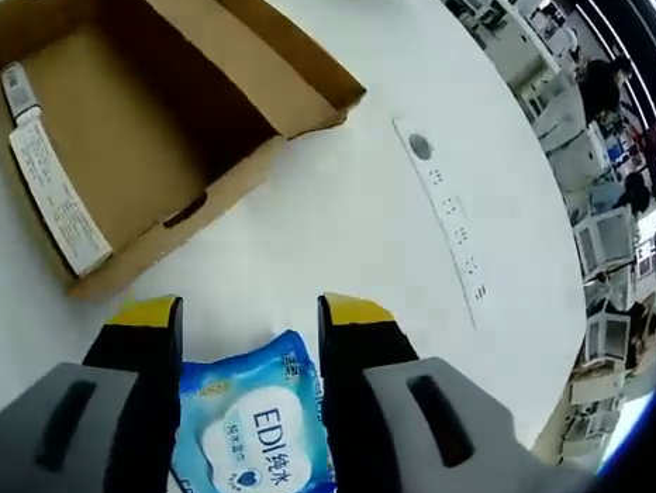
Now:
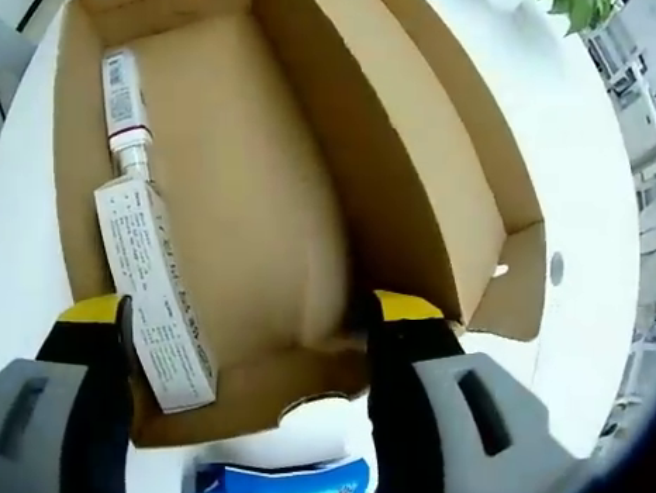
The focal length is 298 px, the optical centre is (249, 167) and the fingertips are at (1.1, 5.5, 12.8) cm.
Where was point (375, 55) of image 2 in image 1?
[196, 27]
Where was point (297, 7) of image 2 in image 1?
[133, 8]
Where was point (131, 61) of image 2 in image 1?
[22, 70]
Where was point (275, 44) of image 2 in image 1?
[122, 37]
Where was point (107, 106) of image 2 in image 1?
[10, 101]
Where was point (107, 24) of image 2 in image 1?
[0, 48]
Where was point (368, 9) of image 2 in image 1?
out of view
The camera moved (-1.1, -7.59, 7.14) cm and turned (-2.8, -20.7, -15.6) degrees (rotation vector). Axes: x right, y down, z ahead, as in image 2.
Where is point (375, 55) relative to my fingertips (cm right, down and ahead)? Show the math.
Match in image 1: (196, 27)
Lens distortion: too large to triangulate
Depth by eye ~ 15.4 cm
Right of the camera ~ 7.3 cm
Down from the camera ~ -6.6 cm
From the fingertips = (right, down, depth) - fingertips = (7.3, -6.6, 15.4) - (1.1, 5.5, 12.8) = (6.2, -12.1, 2.6) cm
Between the fingers? no
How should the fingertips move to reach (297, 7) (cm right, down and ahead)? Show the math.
Match in image 1: (133, 8)
Lens distortion: too large to triangulate
Depth by eye ~ 17.7 cm
Right of the camera ~ 3.2 cm
Down from the camera ~ -10.7 cm
From the fingertips = (right, down, depth) - fingertips = (3.2, -10.7, 17.7) - (1.1, 5.5, 12.8) = (2.1, -16.2, 4.9) cm
Between the fingers? no
